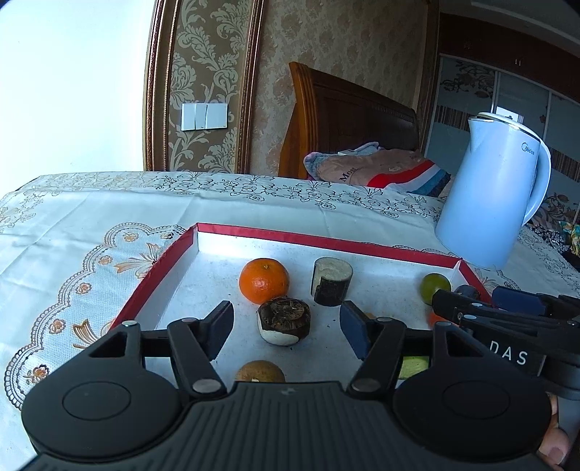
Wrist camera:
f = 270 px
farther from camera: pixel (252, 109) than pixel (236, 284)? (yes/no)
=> Yes.
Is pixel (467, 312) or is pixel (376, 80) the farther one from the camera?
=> pixel (376, 80)
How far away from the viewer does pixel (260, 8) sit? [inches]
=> 28.3
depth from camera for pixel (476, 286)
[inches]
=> 9.7
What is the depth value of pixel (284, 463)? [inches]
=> 1.5
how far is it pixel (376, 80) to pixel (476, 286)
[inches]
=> 72.5
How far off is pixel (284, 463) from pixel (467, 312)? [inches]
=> 5.7
